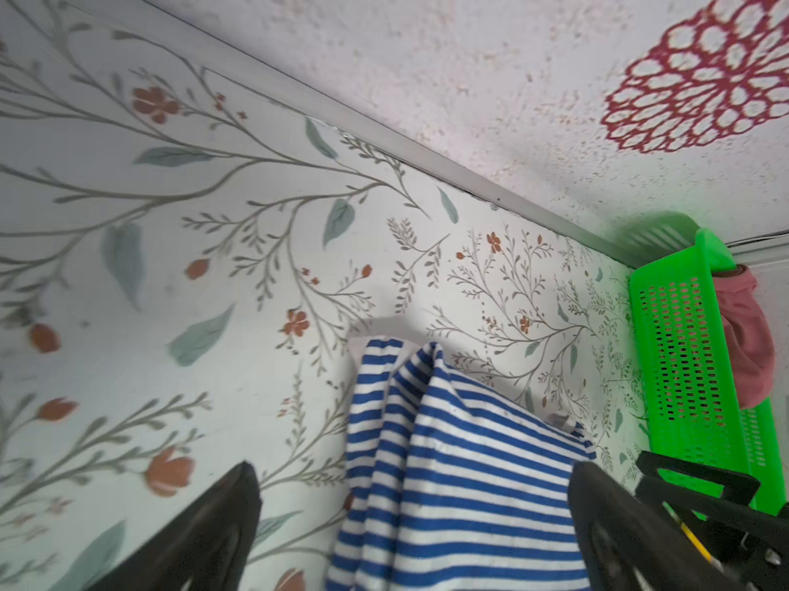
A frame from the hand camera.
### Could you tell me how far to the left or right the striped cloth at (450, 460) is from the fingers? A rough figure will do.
13 mm to the right

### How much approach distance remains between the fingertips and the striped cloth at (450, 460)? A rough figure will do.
60 mm

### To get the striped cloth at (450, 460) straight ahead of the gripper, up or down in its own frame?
down

